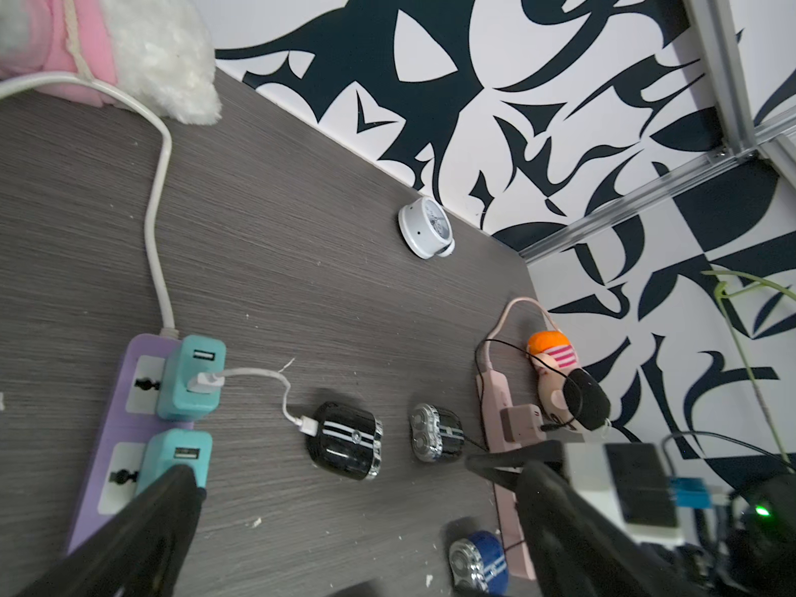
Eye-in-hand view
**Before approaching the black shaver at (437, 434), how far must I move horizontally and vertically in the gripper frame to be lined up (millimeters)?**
95mm right, 208mm down.

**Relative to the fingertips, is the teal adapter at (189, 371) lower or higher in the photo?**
Higher.

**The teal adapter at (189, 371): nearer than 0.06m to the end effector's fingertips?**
No.

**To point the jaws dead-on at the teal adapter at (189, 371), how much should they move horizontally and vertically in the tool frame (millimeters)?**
92mm left, 37mm down.

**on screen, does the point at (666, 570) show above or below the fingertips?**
Below.

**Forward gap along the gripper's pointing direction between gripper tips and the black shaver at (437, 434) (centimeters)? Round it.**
20cm.

